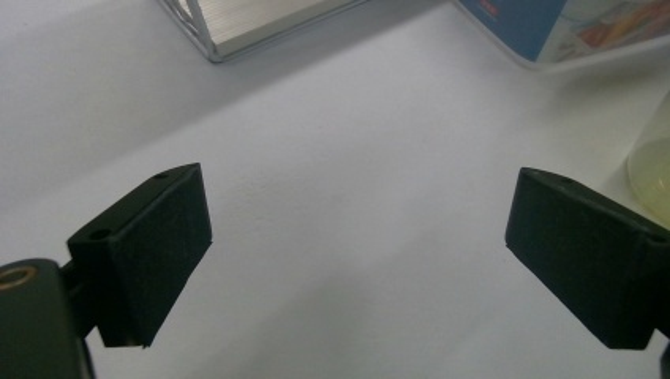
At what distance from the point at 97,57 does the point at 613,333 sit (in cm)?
31.3

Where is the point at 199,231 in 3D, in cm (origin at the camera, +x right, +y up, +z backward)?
(-3.7, -1.1, -9.3)

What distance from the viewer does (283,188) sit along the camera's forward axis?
0.173m

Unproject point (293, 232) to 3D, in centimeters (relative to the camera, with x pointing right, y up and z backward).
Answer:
(-1.9, -2.0, -15.9)

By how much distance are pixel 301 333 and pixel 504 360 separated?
76 mm

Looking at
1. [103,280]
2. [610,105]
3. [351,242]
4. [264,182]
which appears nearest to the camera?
[103,280]

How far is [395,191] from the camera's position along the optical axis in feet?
0.556

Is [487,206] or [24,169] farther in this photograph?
[24,169]

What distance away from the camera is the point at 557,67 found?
21.9 cm

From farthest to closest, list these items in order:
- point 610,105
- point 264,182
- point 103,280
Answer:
point 610,105 → point 264,182 → point 103,280

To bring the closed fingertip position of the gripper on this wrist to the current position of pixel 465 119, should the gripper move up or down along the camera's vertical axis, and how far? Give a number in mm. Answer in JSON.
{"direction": "up", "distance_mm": 42}

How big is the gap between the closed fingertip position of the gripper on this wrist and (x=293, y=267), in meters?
0.057

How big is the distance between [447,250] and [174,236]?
113 millimetres

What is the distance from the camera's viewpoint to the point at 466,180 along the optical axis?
0.172 m

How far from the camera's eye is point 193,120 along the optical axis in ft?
0.667

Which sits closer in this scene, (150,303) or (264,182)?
(150,303)

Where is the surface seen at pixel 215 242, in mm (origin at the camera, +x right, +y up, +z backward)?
(-55, -24, -158)

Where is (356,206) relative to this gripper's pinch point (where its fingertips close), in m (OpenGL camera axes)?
(0.000, -0.006, -0.054)

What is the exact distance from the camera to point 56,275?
6.1 cm

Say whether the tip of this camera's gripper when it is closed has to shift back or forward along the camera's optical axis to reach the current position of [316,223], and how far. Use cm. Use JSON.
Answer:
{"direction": "forward", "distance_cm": 5.0}

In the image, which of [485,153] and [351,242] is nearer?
[351,242]

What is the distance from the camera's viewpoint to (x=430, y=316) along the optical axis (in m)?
0.135

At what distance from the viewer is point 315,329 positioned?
5.27 inches

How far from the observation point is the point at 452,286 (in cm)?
14.2

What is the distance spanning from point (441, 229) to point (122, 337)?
0.418 feet

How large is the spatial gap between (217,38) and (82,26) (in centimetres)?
13.1

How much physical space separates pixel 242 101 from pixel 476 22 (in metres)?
0.180
